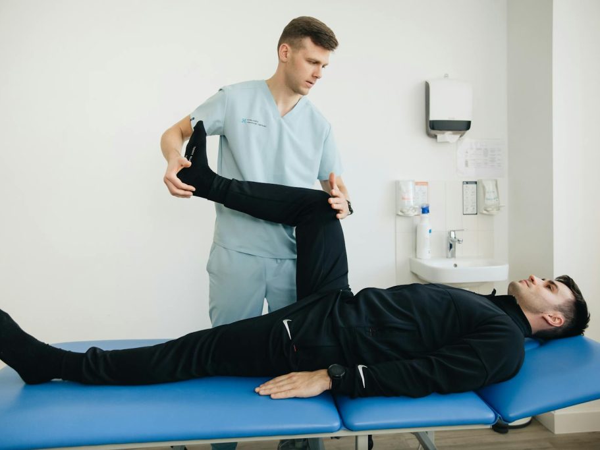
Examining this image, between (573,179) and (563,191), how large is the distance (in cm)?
8

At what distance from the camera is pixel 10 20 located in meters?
2.27

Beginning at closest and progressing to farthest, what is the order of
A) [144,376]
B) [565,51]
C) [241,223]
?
[144,376] < [241,223] < [565,51]

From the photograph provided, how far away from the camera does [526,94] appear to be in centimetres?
242

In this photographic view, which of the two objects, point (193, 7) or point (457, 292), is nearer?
point (457, 292)

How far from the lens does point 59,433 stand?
107 centimetres

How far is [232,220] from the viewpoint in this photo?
1659 mm

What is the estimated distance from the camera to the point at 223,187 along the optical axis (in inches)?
60.0

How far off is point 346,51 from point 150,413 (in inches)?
81.5

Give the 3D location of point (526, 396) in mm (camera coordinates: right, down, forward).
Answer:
(598, 454, 1188)

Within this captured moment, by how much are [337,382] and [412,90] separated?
1.88 m

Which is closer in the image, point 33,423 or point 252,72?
point 33,423

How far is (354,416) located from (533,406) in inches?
18.4

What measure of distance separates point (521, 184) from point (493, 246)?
15.2 inches

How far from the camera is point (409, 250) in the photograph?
2.58 meters

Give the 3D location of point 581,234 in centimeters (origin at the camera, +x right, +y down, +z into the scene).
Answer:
(136, 4, 218)

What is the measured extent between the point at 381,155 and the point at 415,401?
1615mm

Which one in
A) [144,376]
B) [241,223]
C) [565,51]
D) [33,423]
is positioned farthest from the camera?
[565,51]

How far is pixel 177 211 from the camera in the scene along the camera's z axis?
2390 mm

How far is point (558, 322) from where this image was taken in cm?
150

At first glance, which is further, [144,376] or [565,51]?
[565,51]

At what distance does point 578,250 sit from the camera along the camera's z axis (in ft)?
7.14

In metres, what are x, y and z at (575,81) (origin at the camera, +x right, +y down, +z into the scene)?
(1.33, -0.69, 2.17)
